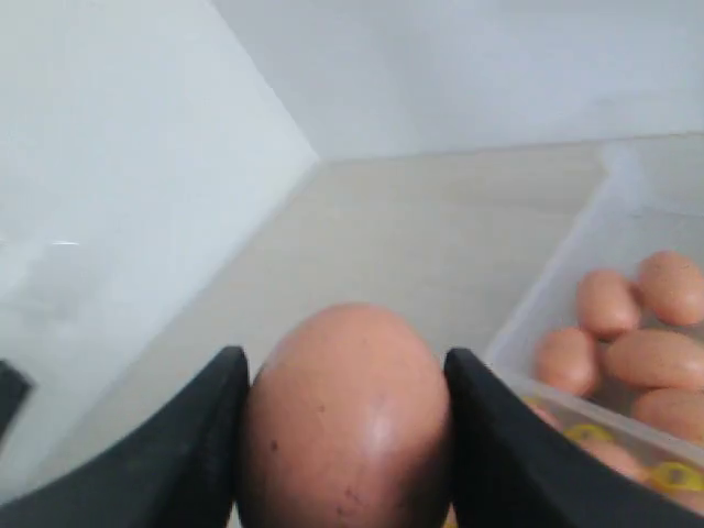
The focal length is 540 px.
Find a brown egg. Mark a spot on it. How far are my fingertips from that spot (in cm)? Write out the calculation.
Where the fingertips would meet: pixel (348, 385), depth: about 12.0 cm
Brown egg: pixel (345, 440), depth: about 8.5 cm
Forward = object depth - fingertip depth = 8.5 - 12.0 = -3.5 cm
Right of the fingertips: about 0.0 cm
Down from the fingertips: about -0.1 cm
Distance = sqrt(forward^2 + right^2 + down^2) = sqrt((-3.5)^2 + 0.0^2 + (-0.1)^2) = 3.5 cm
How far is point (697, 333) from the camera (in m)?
0.352
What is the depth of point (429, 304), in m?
0.553
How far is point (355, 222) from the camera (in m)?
0.775
